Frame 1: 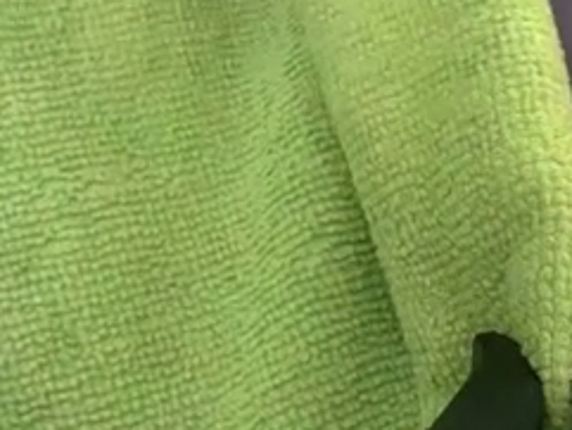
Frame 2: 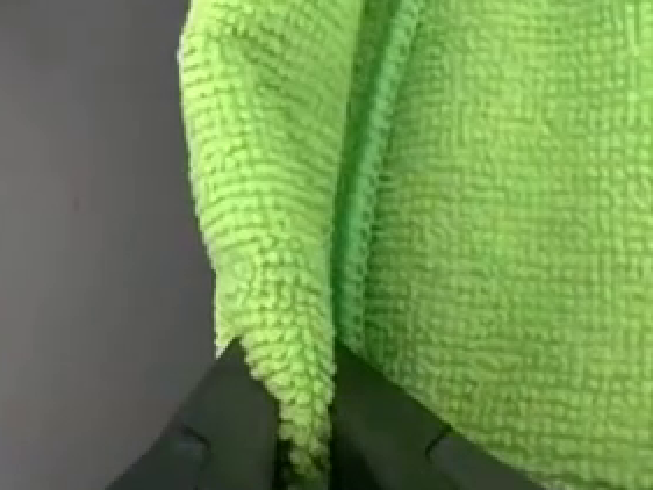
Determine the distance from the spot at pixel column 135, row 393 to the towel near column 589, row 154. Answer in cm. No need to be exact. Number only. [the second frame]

8

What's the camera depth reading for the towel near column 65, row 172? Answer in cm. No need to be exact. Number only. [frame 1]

14

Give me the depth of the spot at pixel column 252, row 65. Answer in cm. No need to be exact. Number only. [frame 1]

15

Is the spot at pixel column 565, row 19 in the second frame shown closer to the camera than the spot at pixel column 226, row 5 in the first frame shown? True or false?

True.

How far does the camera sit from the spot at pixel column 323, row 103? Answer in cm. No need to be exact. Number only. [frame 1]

14

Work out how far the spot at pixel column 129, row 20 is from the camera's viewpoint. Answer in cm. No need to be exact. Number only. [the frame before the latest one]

15

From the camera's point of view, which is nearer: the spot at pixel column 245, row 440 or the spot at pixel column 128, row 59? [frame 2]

spot at pixel column 245, row 440

